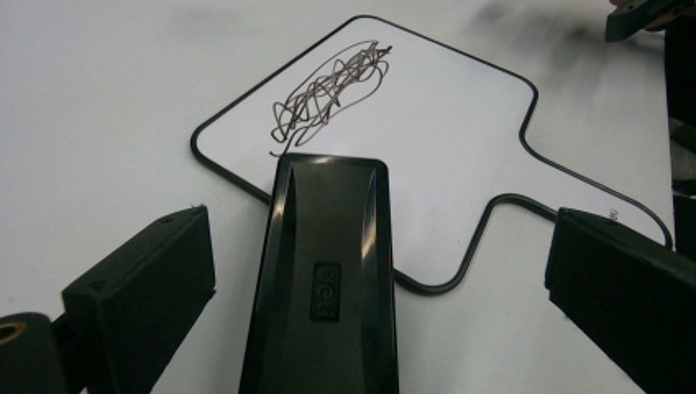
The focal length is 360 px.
Let me know the depth of the whiteboard at 444,115. Give it in millimetres.

239

Depth estimate for the spot at 476,99, please. Give it in millimetres.

255

Do you think the spot at 448,210 or the spot at 608,184 is closer to the camera?

spot at 448,210

